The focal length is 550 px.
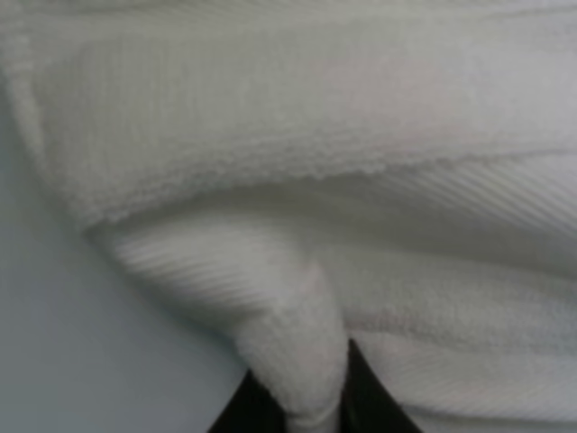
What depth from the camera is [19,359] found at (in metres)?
0.12

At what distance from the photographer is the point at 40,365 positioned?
122 millimetres

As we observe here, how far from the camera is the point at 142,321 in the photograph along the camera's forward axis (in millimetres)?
116

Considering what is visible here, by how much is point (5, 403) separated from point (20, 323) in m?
0.02

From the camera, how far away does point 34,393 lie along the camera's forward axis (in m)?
0.12

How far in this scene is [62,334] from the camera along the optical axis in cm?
11.8

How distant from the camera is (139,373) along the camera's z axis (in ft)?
0.40

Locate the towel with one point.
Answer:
[315,134]

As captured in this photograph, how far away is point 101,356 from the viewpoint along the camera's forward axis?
0.12 metres

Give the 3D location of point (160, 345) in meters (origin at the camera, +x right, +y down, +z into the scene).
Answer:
(-0.028, 0.027, 0.118)

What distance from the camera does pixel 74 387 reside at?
0.12 meters

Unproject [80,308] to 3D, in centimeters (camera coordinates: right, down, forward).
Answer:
(-4.4, 1.9, 11.5)

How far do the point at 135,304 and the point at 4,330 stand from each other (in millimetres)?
30

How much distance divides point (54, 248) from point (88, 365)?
28mm
